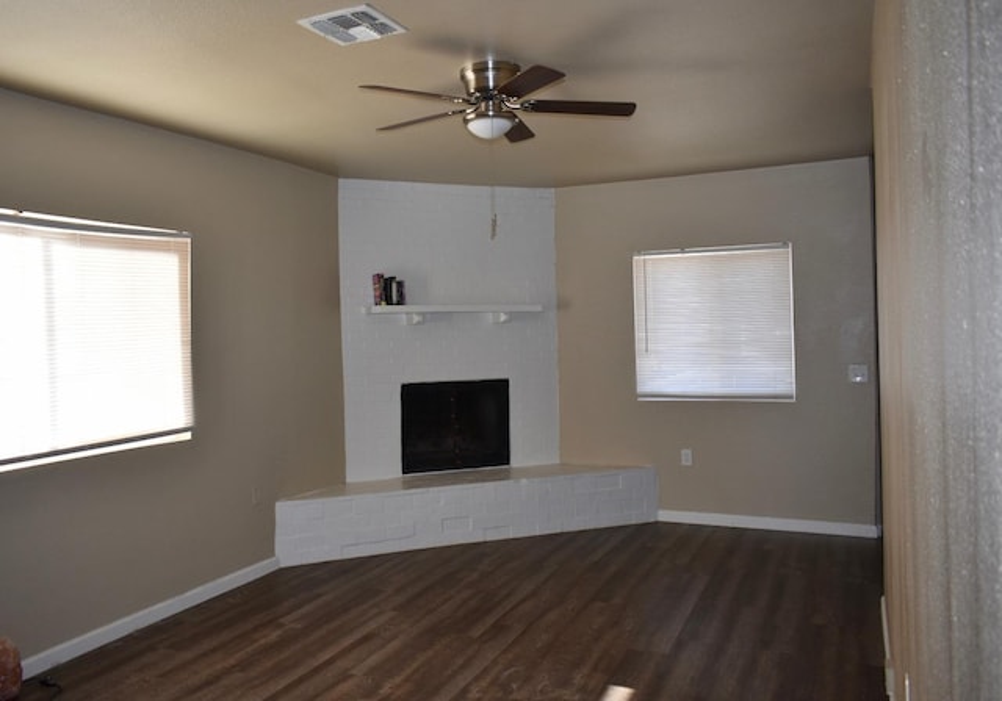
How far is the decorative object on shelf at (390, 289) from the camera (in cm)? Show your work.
Opposite edges: (372, 288), (405, 288)
True size: about 25.0 cm
Apparent size = 405 - 372 = 33 px
Focal length: about 760 px
Depth = focal length * true size / apparent size = 760 * 25.0 / 33 = 575.8 cm
